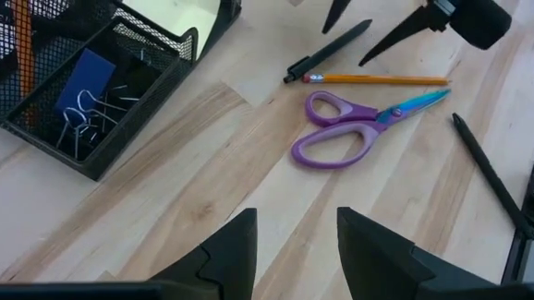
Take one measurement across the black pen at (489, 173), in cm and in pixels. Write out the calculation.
Real span ≈ 14.3 cm
Opposite edges: (453, 116), (530, 238)
Span in the image = sqrt((530 - 453)^2 + (238 - 116)^2) = 144 px
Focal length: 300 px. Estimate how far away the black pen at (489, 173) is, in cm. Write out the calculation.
Depth = focal length * real span / span in the image = 300 * 14.3 / 144 = 29.8 cm
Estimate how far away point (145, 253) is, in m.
0.202
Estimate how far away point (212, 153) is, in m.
0.238
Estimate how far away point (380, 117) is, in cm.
28.6
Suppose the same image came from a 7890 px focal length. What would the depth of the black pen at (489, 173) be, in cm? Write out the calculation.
Depth = focal length * real span / span in the image = 7890 * 14.3 / 144 = 783.5 cm
